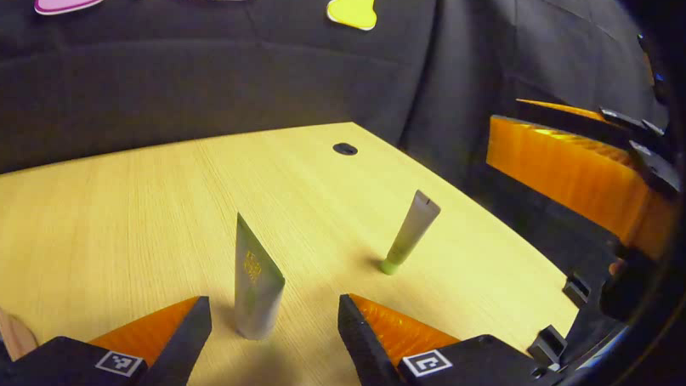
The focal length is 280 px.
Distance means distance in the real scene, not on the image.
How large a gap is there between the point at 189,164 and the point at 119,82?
0.688ft

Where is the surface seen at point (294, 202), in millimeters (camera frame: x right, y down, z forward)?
(-72, 17, 402)

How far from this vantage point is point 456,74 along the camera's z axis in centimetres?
67.0

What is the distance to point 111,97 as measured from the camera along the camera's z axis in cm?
29.4

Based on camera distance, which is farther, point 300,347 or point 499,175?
point 499,175

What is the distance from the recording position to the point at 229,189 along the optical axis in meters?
0.389

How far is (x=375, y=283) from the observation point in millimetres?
315

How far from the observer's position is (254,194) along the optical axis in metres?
0.395

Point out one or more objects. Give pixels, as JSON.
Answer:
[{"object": "grey tube", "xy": [256, 281]}]

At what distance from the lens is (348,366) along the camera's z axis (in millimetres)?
216

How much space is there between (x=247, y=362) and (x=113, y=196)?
329 mm

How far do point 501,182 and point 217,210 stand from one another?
2.399 feet

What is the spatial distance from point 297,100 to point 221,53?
0.210 m

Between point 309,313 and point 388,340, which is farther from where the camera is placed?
point 309,313

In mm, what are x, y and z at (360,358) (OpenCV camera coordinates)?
(14, 84, 102)

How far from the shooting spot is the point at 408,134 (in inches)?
33.33

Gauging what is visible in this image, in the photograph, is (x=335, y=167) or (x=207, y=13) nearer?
(x=207, y=13)

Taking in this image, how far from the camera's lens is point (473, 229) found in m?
0.454
